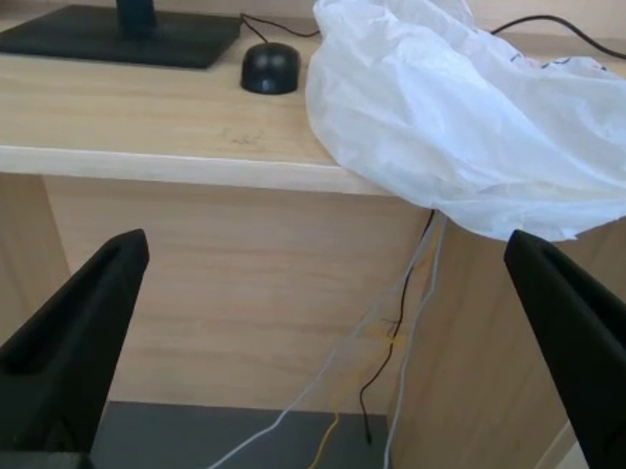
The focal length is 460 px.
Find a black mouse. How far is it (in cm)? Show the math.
Position in the image: (270, 76)
Endpoints: (243, 66), (298, 71)
Span in pixels = √((298 - 243)² + (71 - 66)²) = 55 px
Actual span ≈ 4.9 cm
Depth = focal length × actual span / span in pixels = 460 × 4.9 / 55 = 41.0 cm
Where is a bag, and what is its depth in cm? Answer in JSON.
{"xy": [512, 141], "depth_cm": 22.5}
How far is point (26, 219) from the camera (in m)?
0.77
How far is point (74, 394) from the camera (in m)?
0.08
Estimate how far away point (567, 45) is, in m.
0.54
